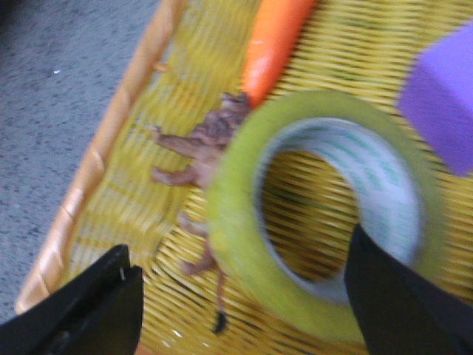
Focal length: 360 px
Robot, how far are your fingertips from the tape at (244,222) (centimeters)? 4.4 cm away.
